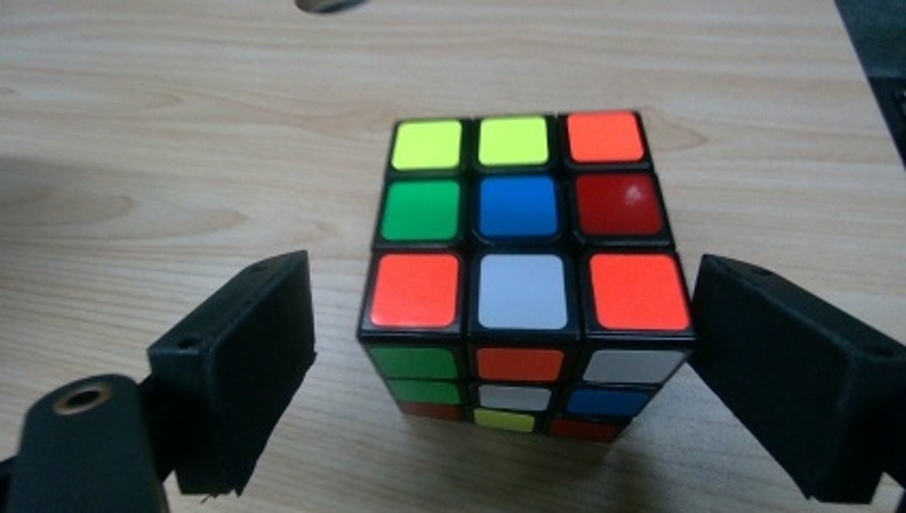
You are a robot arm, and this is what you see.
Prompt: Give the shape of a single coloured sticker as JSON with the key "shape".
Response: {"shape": "square"}

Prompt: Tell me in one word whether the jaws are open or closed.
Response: Open

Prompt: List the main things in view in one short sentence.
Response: A multicoloured puzzle cube sits on a pale wooden surface between two black gripper fingers.

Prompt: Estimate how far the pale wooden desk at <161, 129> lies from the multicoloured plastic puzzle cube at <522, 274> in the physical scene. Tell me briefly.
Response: About 20.4 cm.

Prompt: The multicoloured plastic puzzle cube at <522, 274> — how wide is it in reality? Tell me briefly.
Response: I'd put it at 5.3 cm.

